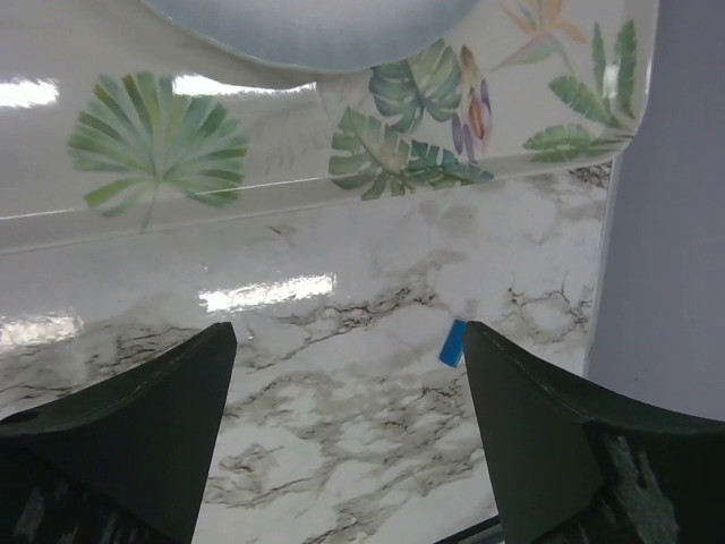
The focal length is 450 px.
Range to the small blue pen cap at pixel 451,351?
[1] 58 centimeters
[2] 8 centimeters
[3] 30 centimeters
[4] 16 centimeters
[3]
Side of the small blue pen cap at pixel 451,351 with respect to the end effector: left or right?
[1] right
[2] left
[1]
